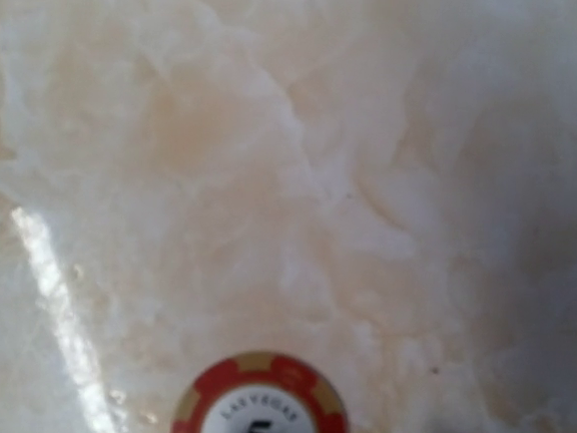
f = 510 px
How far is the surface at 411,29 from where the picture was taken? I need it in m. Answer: 0.127 metres
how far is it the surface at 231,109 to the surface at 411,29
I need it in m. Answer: 0.052 metres
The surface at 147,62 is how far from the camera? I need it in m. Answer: 0.124 metres
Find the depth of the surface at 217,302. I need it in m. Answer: 0.116 metres
